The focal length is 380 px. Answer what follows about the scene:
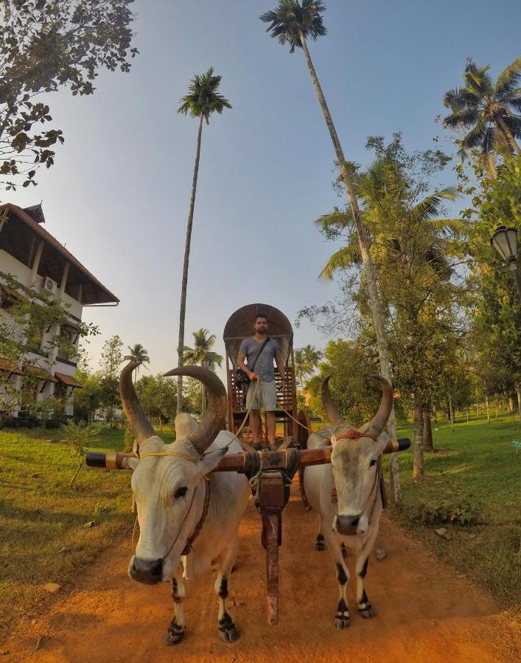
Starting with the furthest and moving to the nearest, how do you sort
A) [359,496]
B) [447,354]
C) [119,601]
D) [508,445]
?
[508,445] → [447,354] → [119,601] → [359,496]

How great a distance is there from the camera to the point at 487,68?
2392 centimetres

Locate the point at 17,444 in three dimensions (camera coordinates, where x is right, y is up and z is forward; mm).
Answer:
(-9924, -4616, 15367)

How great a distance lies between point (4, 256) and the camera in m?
20.2

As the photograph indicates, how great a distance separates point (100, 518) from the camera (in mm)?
7457

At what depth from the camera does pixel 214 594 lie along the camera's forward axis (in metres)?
4.62

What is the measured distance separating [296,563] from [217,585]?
218 cm

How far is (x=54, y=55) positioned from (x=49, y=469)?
10.8 metres

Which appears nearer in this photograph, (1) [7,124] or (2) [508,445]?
(1) [7,124]

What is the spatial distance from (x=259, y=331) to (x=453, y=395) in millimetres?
9006

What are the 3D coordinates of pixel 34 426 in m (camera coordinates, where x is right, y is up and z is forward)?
(-13.18, -5.52, 21.94)

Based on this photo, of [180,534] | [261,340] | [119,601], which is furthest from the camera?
[261,340]

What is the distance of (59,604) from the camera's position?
4.45m

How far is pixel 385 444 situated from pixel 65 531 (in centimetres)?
603

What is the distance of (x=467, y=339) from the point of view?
9.82 m

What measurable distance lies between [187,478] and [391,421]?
22.2ft

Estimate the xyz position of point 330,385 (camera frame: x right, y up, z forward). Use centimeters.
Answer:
(228, -177, 1227)

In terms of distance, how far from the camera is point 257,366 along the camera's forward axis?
19.6ft

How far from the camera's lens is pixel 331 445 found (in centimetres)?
375

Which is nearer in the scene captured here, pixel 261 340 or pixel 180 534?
pixel 180 534

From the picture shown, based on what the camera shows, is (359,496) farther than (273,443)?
No

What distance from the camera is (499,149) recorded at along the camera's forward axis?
8.62 metres

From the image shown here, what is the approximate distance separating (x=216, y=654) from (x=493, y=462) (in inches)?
486
